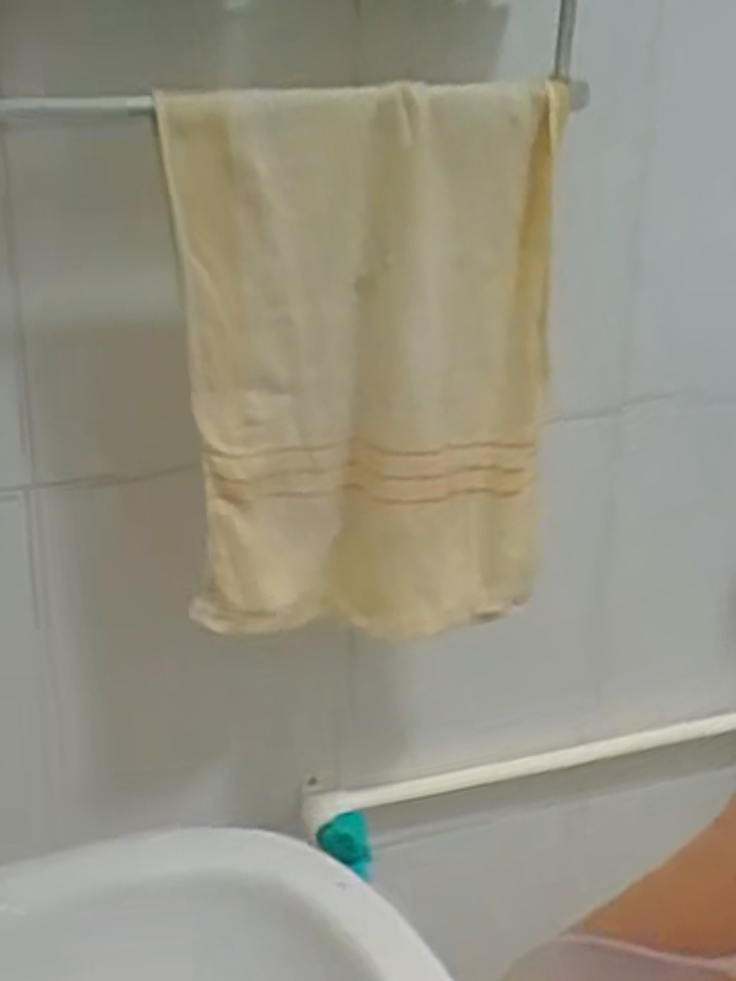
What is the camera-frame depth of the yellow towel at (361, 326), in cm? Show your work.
Edge pixels: (368, 85), (368, 633)
Real size across the view ≈ 36.7 cm
Size in the image = 633 - 85 = 548 px
Focal length ≈ 1240 px
Depth = focal length * real size / size in the image = 1240 * 36.7 / 548 = 83.0 cm
